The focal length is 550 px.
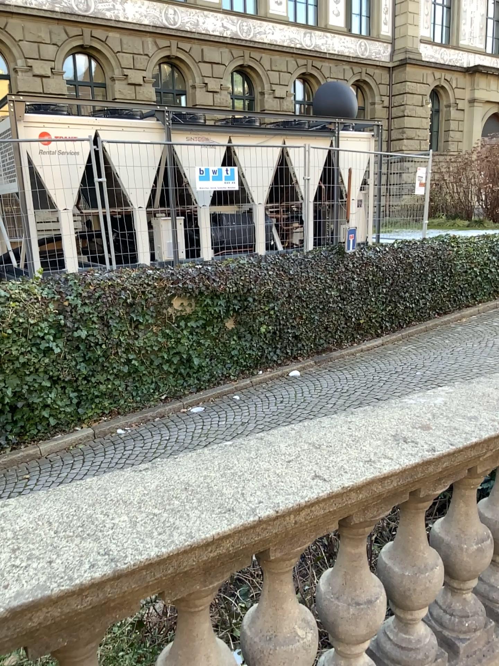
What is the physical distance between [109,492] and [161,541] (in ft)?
0.62

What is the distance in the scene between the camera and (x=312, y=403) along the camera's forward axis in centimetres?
173

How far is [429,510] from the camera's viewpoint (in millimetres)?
1773

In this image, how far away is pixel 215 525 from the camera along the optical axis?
1.02 metres

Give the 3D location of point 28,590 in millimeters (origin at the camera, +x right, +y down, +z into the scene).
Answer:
(-334, 402, 837)

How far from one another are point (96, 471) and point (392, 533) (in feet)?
3.01

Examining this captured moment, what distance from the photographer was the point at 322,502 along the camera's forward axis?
117 centimetres

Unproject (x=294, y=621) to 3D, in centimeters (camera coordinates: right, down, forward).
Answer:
(11, 73, 137)

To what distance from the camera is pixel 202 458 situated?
1257 mm

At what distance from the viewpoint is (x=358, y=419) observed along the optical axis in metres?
1.54

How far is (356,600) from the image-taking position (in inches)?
59.5

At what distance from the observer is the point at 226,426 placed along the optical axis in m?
1.51

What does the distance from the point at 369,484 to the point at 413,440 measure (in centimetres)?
23

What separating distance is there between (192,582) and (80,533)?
1.00 feet

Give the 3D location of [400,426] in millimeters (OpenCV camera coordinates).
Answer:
(409, 272, 1484)

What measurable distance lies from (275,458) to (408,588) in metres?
0.72

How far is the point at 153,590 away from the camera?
3.56 feet
